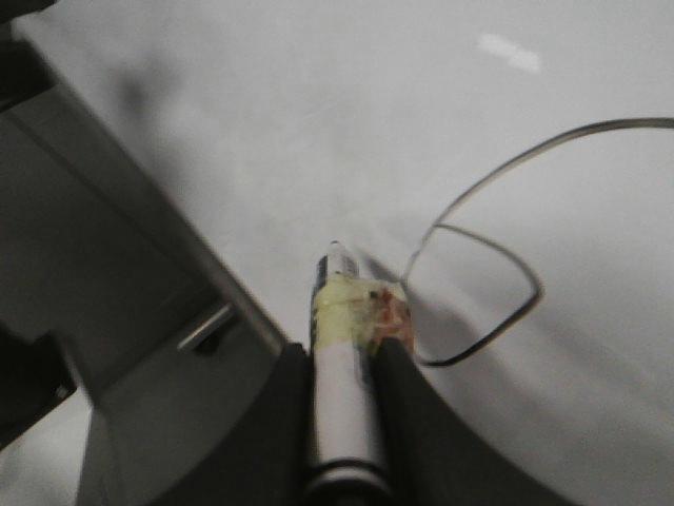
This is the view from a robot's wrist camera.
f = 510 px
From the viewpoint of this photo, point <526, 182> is 0.169 metres away.
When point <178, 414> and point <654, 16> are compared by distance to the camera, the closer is point <654, 16>.
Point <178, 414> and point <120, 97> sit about 1.113 metres from each other.
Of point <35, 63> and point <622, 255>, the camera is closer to point <622, 255>.
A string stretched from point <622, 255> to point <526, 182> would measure 0.037 metres.
